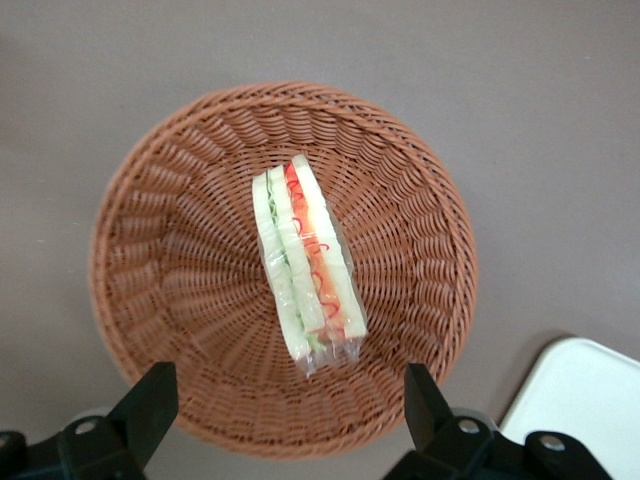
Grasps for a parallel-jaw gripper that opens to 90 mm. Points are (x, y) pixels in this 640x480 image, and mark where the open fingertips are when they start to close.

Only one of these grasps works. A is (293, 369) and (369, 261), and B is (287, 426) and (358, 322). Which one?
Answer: A

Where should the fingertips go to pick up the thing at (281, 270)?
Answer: [[274, 320], [367, 286]]

